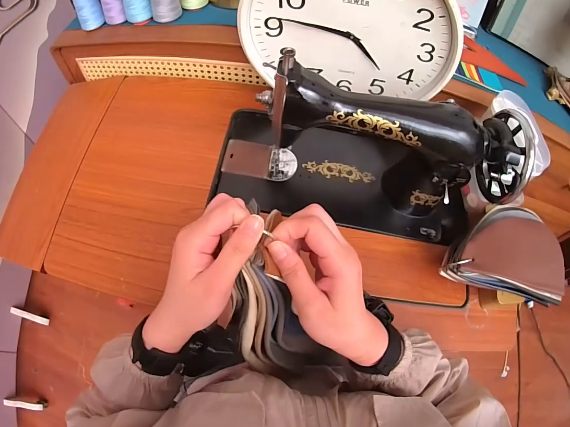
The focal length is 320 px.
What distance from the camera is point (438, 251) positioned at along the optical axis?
1.550ft

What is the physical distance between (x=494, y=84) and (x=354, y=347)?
57.1 centimetres

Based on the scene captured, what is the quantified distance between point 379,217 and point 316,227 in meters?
0.312

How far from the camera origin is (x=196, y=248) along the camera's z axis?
8.96 inches

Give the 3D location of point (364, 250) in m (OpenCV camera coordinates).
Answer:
(0.120, 0.054, 0.470)

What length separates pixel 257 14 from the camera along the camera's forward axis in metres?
0.397

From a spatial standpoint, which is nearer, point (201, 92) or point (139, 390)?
point (139, 390)

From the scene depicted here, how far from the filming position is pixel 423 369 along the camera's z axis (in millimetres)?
283

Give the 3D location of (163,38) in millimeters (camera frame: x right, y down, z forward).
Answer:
(-217, -332, 507)

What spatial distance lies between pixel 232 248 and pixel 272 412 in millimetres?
139

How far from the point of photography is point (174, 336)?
239 millimetres

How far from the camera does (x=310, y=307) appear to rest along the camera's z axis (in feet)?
0.775

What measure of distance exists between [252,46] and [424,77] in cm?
27.5

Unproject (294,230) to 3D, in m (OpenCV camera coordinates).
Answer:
(0.007, 0.013, 0.245)

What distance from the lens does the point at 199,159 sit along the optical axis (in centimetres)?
49.0

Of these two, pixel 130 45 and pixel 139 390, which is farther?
pixel 130 45

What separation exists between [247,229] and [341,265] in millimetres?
76

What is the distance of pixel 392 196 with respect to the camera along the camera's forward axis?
19.88 inches

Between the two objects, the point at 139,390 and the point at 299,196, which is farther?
the point at 299,196

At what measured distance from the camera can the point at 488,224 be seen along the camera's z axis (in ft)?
1.302

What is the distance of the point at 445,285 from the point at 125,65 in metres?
0.713
